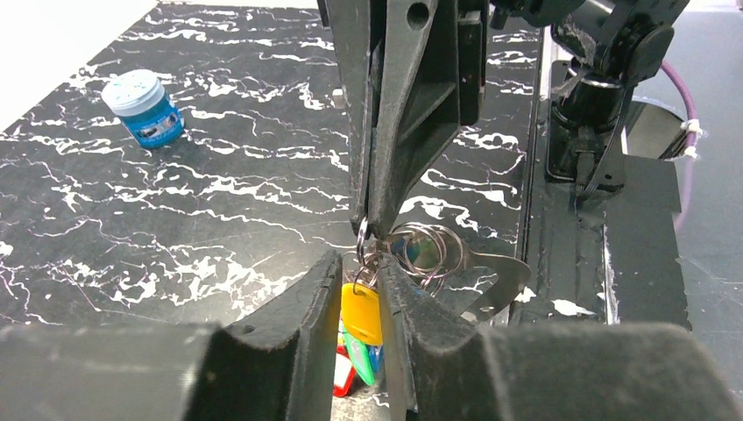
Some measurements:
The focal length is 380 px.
Any idea how wide the small blue tin at (135, 96) is in centimetres? Answer in JSON.
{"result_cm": 6.1}
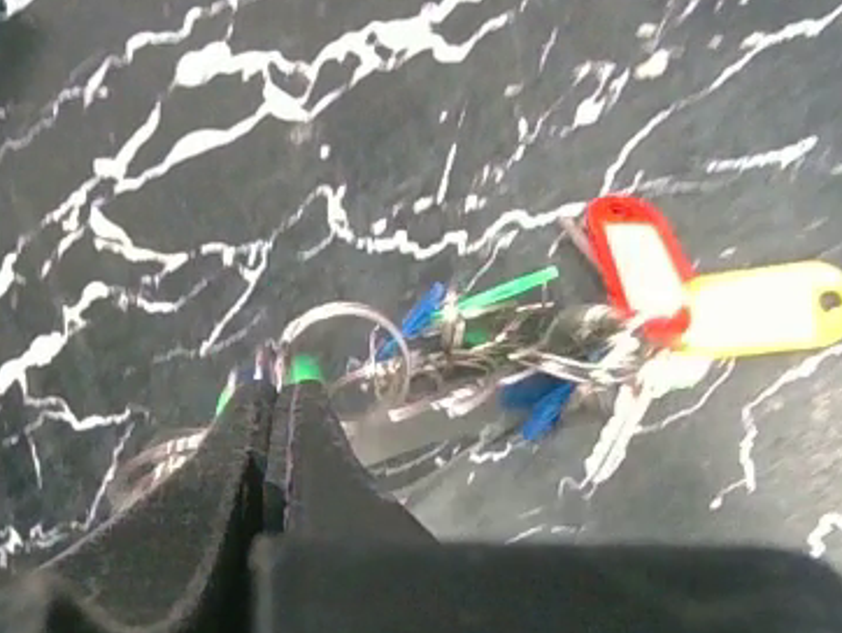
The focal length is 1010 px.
Any idea how wide the red tag at (633, 238) is in centimetres? Answer in JSON.
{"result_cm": 2.1}
